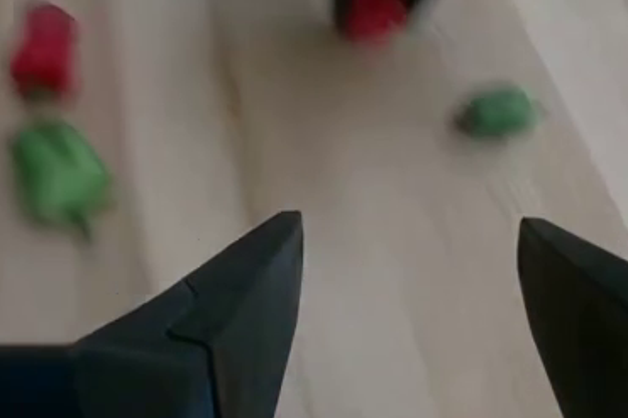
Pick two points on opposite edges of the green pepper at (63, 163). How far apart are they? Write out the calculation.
Physical span: about 3.1 cm
Edges: (33, 217), (81, 134)
Apparent span = sqrt((81 - 33)^2 + (217 - 134)^2) = 96 px
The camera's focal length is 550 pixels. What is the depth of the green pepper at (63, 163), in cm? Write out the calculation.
Depth = focal length * physical span / apparent span = 550 * 3.1 / 96 = 17.8 cm
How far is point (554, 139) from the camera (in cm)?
30.5
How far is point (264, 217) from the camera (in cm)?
22.3
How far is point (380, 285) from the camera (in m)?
0.226
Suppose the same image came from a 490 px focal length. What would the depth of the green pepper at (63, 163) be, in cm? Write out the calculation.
Depth = focal length * physical span / apparent span = 490 * 3.1 / 96 = 15.8 cm
